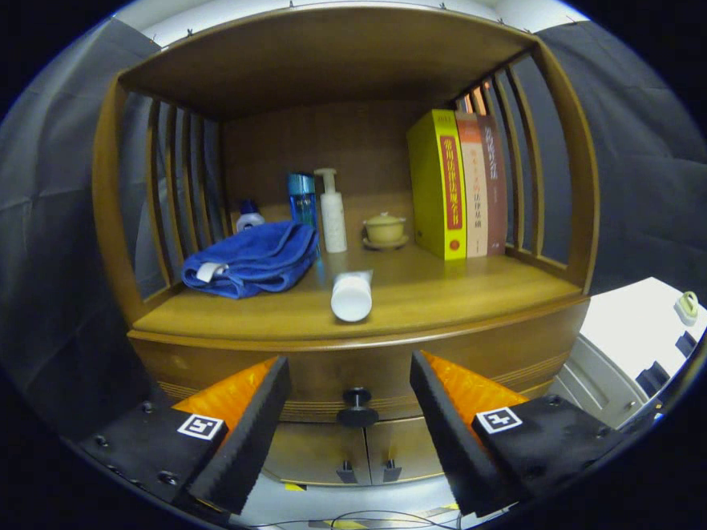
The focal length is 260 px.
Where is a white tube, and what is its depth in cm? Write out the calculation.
Location: (352, 295)
Edge pixels: (331, 297), (371, 296)
Size in pixels = √((371 − 331)² + (297 − 296)²) = 40 px
Actual size ≈ 3.7 cm
Depth = focal length × actual size ÷ size in pixels = 260 × 3.7 ÷ 40 = 24.1 cm
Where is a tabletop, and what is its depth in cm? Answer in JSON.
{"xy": [470, 292], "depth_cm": 28.2}
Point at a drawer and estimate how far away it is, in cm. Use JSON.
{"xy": [358, 375], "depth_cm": 23.3}
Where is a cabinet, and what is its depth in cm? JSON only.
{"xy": [550, 343], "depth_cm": 22.7}
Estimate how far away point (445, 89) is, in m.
0.422
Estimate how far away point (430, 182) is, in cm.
42.1
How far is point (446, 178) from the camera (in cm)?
37.2
